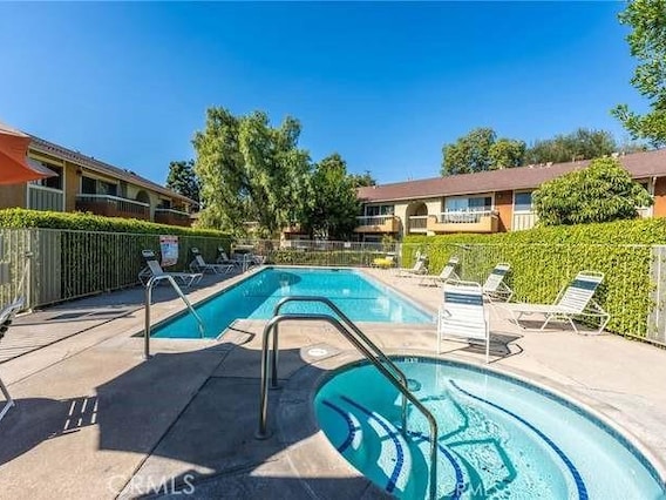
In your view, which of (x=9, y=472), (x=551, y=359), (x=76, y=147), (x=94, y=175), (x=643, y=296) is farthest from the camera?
(x=76, y=147)

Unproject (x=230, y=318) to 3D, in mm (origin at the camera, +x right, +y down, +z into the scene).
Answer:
(-2737, 1818, 9247)

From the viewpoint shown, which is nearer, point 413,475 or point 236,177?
point 413,475

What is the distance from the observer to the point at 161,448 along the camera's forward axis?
2.68 metres

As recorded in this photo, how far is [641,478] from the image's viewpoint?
3.07 m

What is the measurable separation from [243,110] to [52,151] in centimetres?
1577

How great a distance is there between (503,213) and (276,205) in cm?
1743

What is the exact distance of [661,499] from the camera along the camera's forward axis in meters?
2.77

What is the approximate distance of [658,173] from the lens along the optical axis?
66.1 ft

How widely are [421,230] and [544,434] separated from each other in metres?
28.6

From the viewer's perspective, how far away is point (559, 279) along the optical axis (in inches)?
365

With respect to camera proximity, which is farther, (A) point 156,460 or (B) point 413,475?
(B) point 413,475

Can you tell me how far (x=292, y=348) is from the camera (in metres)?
5.52

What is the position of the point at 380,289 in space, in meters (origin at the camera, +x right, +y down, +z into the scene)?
(2.10, 1.75, 15.84)

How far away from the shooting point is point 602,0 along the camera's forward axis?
11458mm

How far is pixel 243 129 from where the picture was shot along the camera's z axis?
2675 cm

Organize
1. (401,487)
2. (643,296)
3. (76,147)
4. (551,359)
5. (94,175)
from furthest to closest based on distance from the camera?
(76,147), (94,175), (643,296), (551,359), (401,487)

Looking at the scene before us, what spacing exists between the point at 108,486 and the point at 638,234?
9236 mm

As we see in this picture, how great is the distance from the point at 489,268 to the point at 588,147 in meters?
39.6

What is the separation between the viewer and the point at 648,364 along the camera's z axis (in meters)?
5.54

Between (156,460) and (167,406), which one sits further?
(167,406)

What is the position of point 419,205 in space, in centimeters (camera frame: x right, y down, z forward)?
(797, -411, 3314)

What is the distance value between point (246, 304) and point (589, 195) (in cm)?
1457
